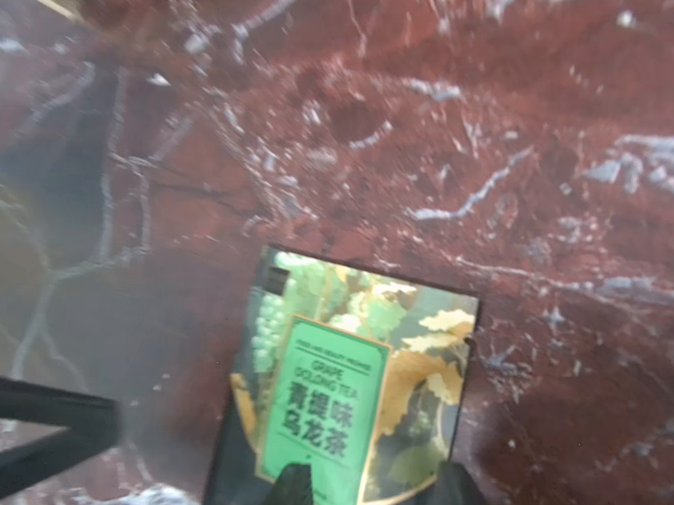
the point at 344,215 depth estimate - 13.9 centimetres
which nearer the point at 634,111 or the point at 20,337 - The point at 634,111
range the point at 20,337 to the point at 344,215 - 21.2 centimetres
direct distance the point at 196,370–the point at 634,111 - 16.5 centimetres
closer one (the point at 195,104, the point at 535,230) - The point at 535,230
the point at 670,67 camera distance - 9.3 centimetres
